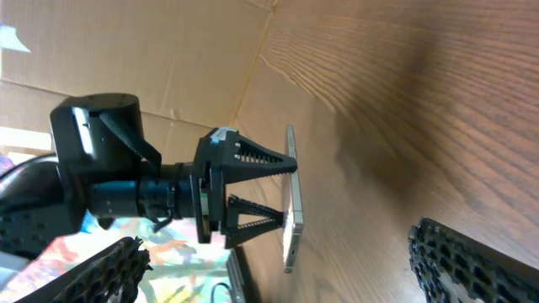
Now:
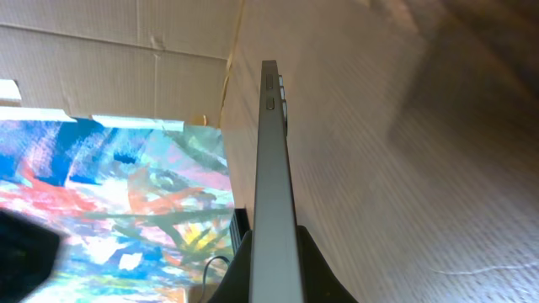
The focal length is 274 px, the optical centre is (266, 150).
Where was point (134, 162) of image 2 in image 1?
hidden
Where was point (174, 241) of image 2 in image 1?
[147, 299]
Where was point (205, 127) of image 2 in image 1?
hidden
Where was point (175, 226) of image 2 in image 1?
[152, 282]
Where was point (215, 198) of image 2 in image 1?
[195, 252]
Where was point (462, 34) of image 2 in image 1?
[376, 132]
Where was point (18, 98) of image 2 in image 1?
[48, 148]
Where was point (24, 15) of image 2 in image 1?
[79, 87]
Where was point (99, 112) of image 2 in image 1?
hidden
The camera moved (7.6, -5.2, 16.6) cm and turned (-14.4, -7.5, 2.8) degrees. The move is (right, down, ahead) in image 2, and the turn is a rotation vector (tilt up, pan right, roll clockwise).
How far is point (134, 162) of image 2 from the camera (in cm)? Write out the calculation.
Match in image 1: hidden, so can't triangulate
Estimated depth ≈ 86.6 cm
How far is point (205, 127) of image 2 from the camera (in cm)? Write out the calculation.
Match in image 1: hidden, so can't triangulate
Estimated depth ≈ 83.8 cm
